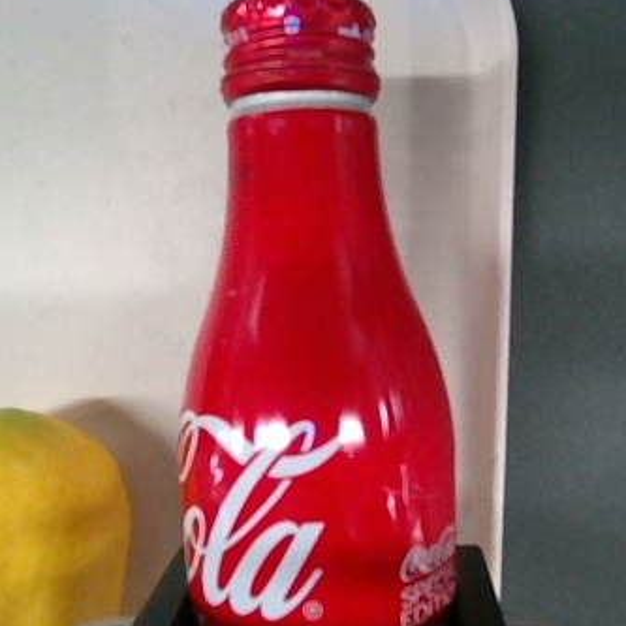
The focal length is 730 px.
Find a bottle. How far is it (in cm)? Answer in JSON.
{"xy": [314, 423], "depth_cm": 11.1}
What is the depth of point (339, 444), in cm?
11.2
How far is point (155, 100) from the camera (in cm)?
18.2
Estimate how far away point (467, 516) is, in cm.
19.5
